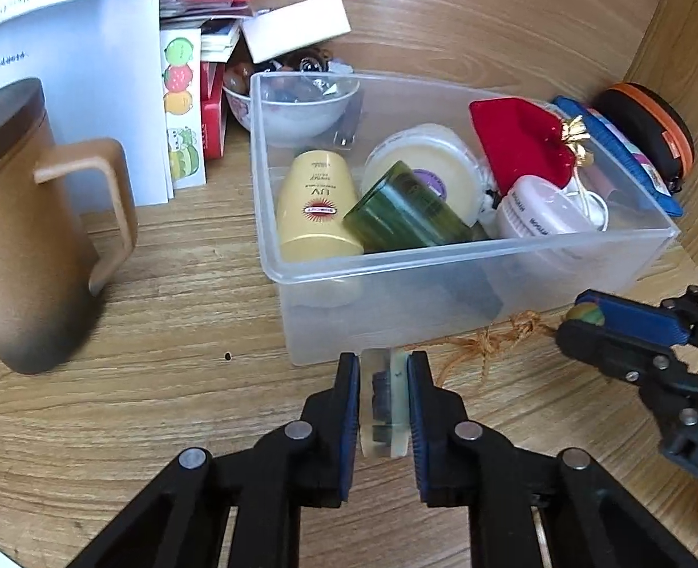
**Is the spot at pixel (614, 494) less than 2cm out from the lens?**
No

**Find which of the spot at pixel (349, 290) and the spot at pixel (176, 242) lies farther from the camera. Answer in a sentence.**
I think the spot at pixel (176, 242).

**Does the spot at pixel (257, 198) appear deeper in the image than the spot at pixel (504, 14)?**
No

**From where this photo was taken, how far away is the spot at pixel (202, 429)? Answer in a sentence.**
The depth is 13.2cm.

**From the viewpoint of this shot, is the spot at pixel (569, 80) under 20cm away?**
No

